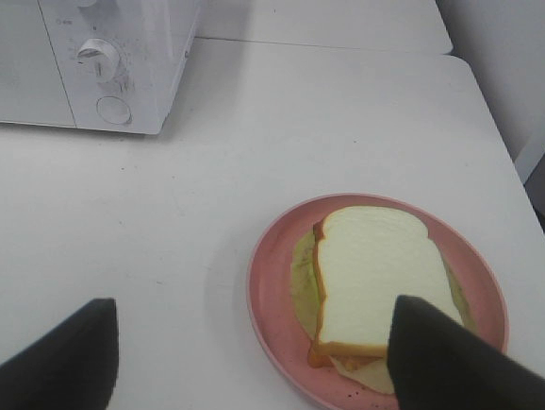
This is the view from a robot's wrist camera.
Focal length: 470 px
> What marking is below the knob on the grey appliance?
There is a round outline below the knob.
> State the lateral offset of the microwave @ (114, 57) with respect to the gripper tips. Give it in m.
Left 0.124 m
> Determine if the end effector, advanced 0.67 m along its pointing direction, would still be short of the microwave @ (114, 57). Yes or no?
No
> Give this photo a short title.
Sandwich on a pink plate
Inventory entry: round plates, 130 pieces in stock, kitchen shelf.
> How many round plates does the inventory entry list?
130 pieces
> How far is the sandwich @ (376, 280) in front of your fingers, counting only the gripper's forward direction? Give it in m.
About 0.211 m
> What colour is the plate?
The plate is pink.
